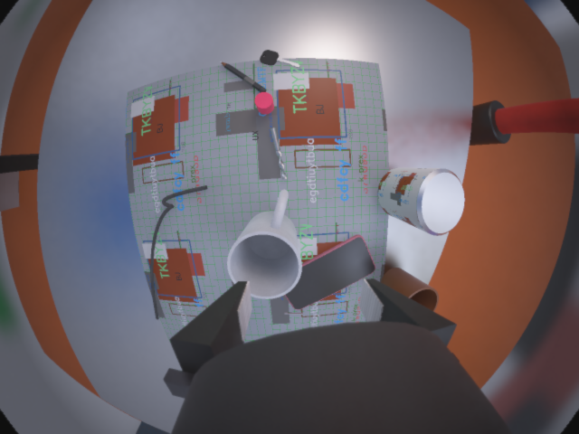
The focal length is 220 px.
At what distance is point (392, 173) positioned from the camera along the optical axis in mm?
267

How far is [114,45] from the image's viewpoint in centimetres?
22.4

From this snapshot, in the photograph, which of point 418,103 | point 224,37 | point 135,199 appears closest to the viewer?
point 224,37

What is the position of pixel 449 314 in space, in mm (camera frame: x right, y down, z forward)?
(1436, 875, 1432)

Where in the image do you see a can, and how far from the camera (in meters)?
(422, 198), 0.187 meters

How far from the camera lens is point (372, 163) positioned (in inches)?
11.30

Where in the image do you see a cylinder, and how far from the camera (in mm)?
(264,102), 241 mm

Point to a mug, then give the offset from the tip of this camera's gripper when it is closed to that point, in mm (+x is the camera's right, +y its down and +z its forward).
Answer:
[267,253], offset (-41, 13, 203)

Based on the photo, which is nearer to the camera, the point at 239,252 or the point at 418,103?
the point at 239,252

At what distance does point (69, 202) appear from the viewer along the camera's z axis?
11.26 inches

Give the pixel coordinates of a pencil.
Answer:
(243, 77)

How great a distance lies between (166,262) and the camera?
313 millimetres

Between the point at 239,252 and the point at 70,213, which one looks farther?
the point at 70,213

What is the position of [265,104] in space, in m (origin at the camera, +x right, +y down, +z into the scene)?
(-0.030, -0.140, 0.242)

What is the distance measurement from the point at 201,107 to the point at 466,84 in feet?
1.543

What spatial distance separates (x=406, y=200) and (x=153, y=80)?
40.4cm

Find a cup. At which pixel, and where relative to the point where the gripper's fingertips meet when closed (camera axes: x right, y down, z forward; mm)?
(411, 287), offset (153, 55, 141)

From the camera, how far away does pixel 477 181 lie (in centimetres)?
119.1

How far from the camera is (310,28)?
241 mm

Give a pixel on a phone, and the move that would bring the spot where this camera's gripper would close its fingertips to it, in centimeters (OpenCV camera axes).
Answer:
(332, 272), offset (5.5, 4.3, 20.7)

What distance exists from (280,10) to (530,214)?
2813mm

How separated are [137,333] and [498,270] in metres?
2.636

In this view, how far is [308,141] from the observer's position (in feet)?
0.918
